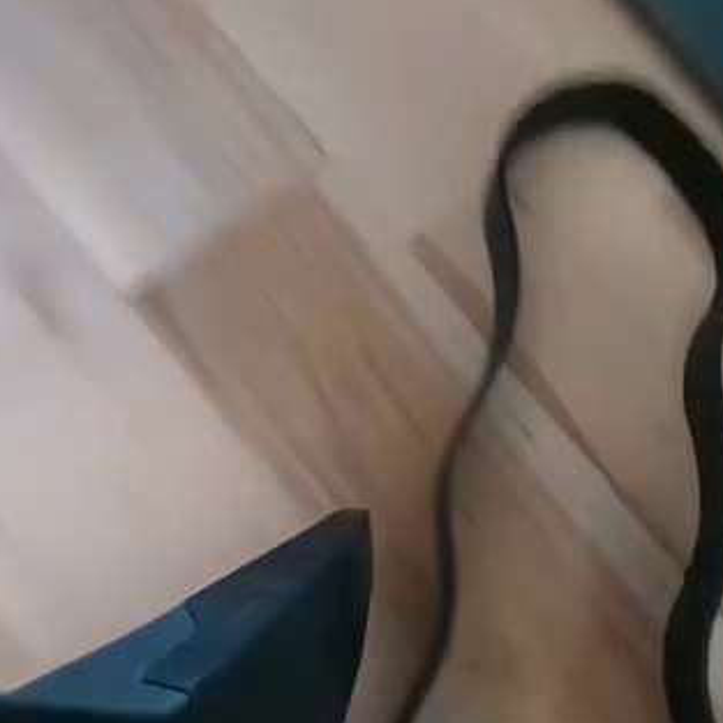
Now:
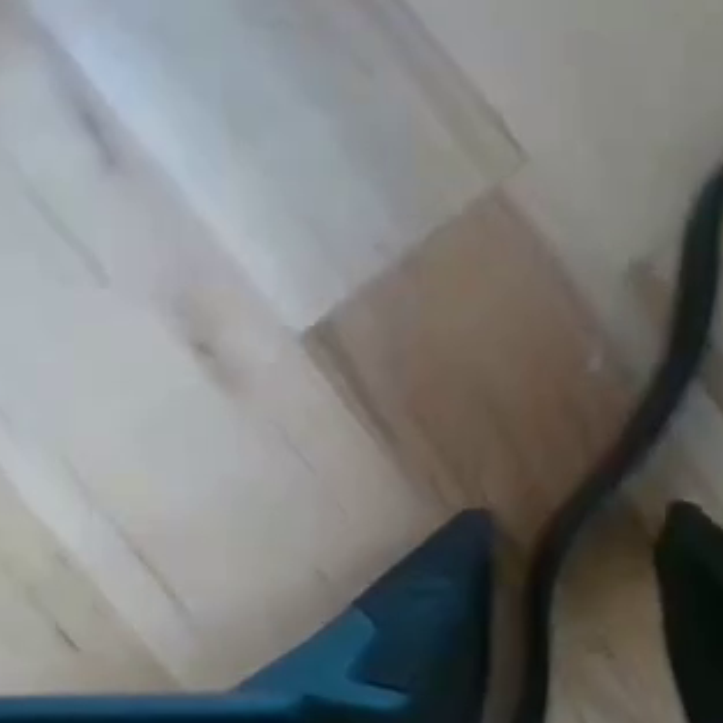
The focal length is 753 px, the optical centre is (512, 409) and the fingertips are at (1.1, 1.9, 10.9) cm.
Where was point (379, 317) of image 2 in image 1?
[203, 282]
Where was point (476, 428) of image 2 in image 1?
[287, 376]
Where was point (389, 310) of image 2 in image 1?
[211, 276]
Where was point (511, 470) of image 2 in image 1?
[319, 410]
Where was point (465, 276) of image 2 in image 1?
[277, 248]
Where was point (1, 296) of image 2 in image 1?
out of view
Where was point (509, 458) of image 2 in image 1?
[317, 401]
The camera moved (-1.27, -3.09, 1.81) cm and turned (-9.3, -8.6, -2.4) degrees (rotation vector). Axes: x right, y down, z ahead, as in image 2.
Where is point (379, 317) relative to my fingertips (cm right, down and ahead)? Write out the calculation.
In image 1: (203, 282)
Lens distortion: small
Corrected for the turn = (203, 282) rotated by (9.3, 8.6, 2.4) degrees = (327, 150)
Disparity in y = 150 - 317 = -167 px
Pixels from centre = 150 - 409 = -259 px
Depth = (focal length × move down - pixels from centre × move ahead) / disparity = (753 × (-3.09) - (-259) × 1.81) / (-167) = (-2326.77 - (-468.79)) / (-167) = -1857.98 / (-167) = 11.1 cm
Right of the camera = (x - centre x) × depth / focal length = (379 - 512) × 11.1 / 753 = -2.0 cm
Down from the camera = (y - centre y) × depth / focal length = (317 - 409) × 11.1 / 753 = -1.4 cm
From the fingertips = (right, down, depth) - fingertips = (-2.0, -1.4, 11.1) - (1.1, 1.9, 10.9) = (-3.1, -3.3, 0.2) cm
Between the fingers? no
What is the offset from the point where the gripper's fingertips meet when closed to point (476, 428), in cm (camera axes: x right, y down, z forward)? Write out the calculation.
In image 1: (287, 376)
Lens distortion: small
Corrected for the turn = (287, 376) rotated by (9.3, 8.6, 2.4) degrees = (407, 247)
Disparity in y = 247 - 428 = -181 px
Pixels from centre = 247 - 409 = -162 px
Depth = (focal length × move down - pixels from centre × move ahead) / disparity = (753 × (-3.09) - (-162) × 1.81) / (-181) = (-2326.77 - (-293.22)) / (-181) = -2033.55 / (-181) = 11.2 cm
Right of the camera = (x - centre x) × depth / focal length = (476 - 512) × 11.2 / 753 = -0.5 cm
Down from the camera = (y - centre y) × depth / focal length = (428 - 409) × 11.2 / 753 = 0.3 cm
From the fingertips = (right, down, depth) - fingertips = (-0.5, 0.3, 11.2) - (1.1, 1.9, 10.9) = (-1.6, -1.6, 0.3) cm
Between the fingers? maybe
